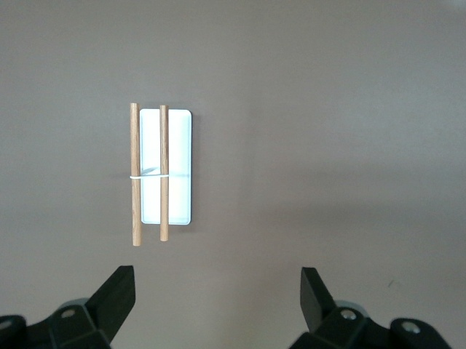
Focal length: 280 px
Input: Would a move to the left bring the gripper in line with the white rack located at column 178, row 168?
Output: yes
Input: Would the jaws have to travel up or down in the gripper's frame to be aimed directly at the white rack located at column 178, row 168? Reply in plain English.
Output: To aim directly at the white rack located at column 178, row 168, the end effector must shift, in its own frame, up.
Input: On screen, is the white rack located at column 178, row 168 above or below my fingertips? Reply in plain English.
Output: The white rack located at column 178, row 168 appears above the fingertips in the image.
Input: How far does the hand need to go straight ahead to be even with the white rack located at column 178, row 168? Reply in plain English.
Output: Depth-wise, along the approach, the white rack located at column 178, row 168 lies in front of the fingers by 43.3 centimetres.
